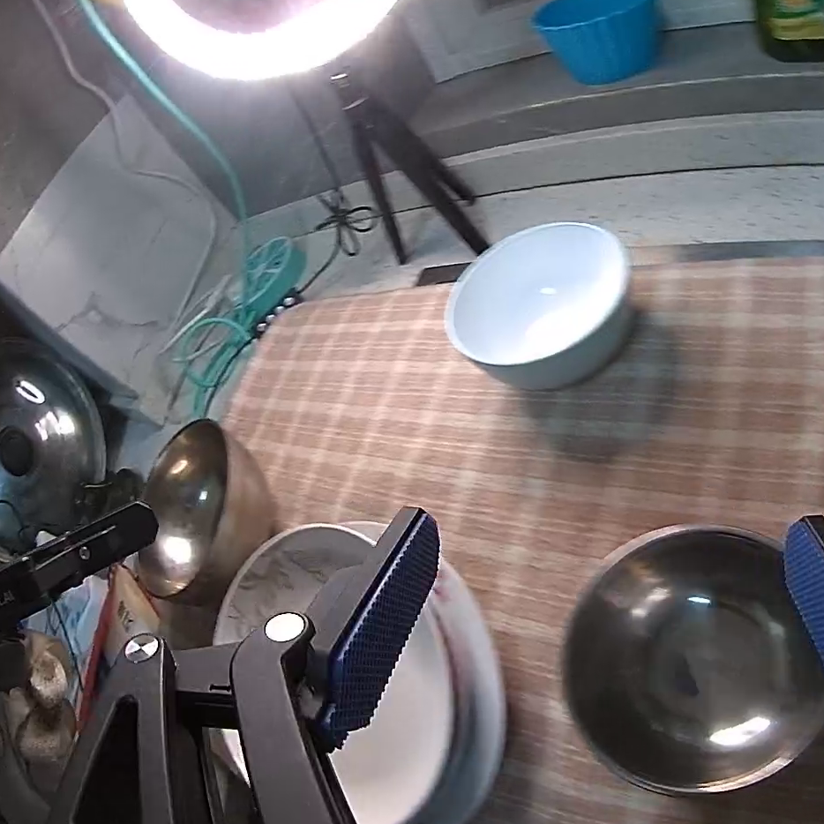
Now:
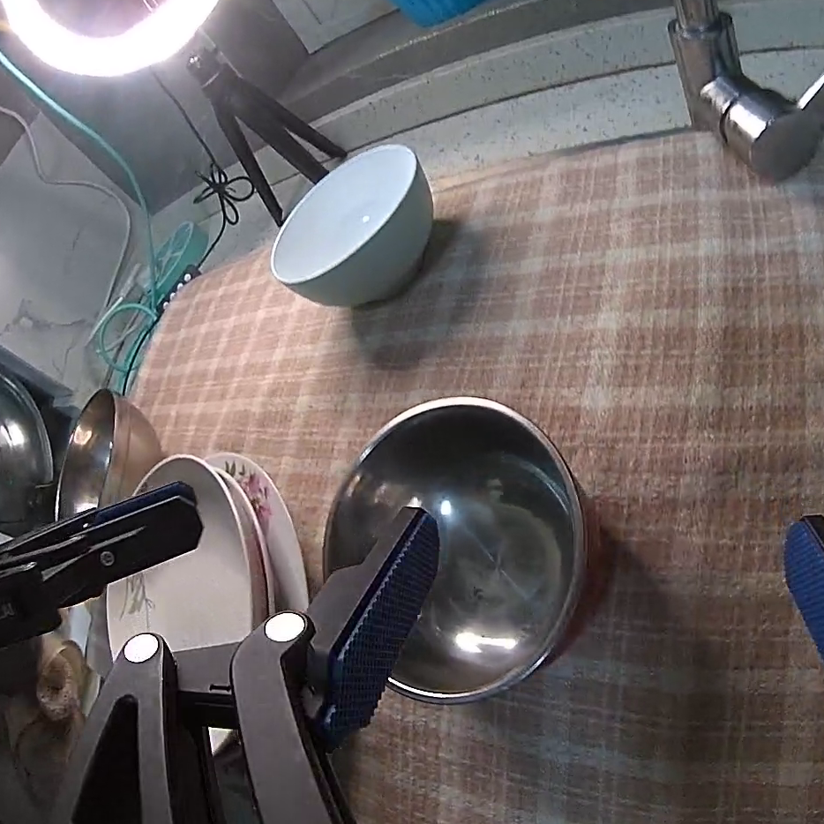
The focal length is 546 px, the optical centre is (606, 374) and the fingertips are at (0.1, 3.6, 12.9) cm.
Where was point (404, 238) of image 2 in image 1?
[610, 334]
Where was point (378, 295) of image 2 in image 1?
[566, 382]
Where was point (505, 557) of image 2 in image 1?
[721, 660]
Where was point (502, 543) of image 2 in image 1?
[718, 646]
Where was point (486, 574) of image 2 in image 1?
[706, 675]
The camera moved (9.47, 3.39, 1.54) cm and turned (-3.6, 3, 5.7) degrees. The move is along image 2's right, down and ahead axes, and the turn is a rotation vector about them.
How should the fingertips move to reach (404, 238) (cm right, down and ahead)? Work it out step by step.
In image 1: (610, 334)
Lens distortion: too large to triangulate
Depth ≈ 27.5 cm
Right of the camera ≈ -10.9 cm
Down from the camera ≈ -7.4 cm
Offset = (right, down, depth) - fingertips = (-10.9, -7.4, 27.5) - (0.1, 3.6, 12.9) = (-11.0, -11.0, 14.6) cm
Is that point where the fingertips would close? no
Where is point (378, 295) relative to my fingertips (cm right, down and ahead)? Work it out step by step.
In image 1: (566, 382)
Lens distortion: too large to triangulate
Depth ≈ 29.4 cm
Right of the camera ≈ -13.2 cm
Down from the camera ≈ -4.5 cm
Offset = (right, down, depth) - fingertips = (-13.2, -4.5, 29.4) - (0.1, 3.6, 12.9) = (-13.3, -8.1, 16.5) cm
Is that point where the fingertips would close? no
